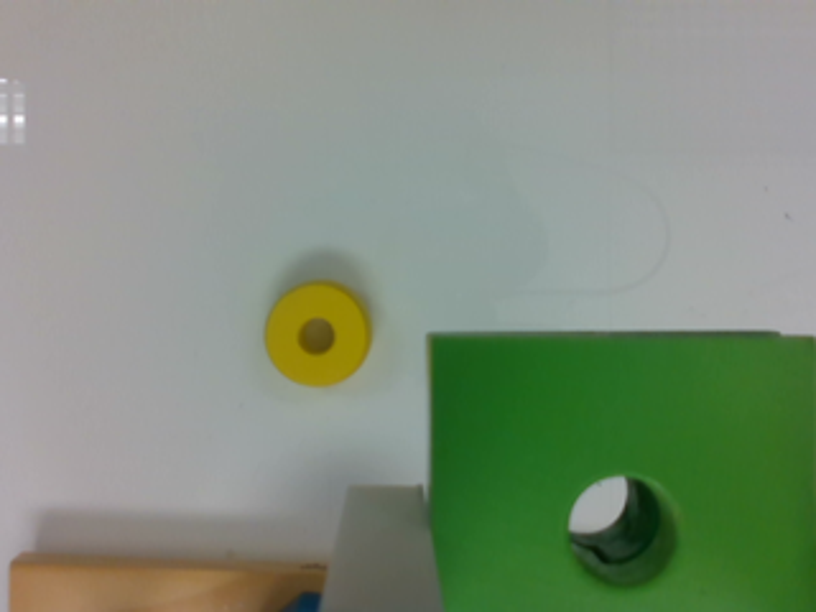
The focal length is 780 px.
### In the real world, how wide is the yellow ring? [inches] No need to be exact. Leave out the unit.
2

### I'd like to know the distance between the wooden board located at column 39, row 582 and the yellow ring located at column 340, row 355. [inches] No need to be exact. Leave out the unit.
6

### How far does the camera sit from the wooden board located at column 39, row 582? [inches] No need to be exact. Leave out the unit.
14

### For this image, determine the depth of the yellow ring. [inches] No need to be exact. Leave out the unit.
13

